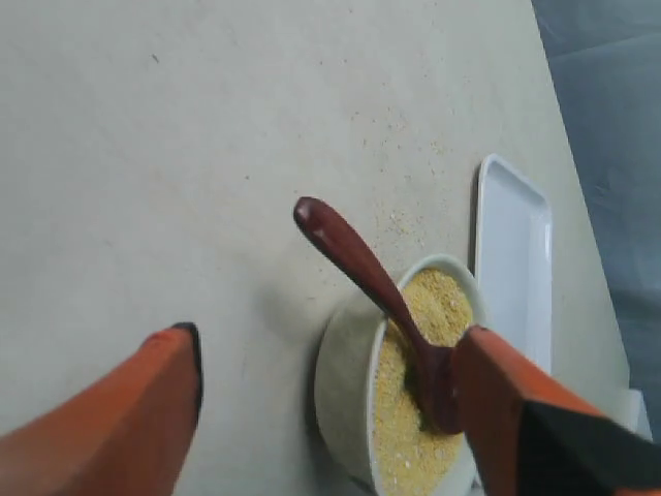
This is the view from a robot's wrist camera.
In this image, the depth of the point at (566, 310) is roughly 24.5 in.
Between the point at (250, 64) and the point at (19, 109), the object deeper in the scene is the point at (250, 64).
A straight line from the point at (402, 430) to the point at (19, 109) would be 8.0 in long.
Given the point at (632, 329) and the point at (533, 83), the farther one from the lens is the point at (632, 329).
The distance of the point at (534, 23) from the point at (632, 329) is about 27.4 in.
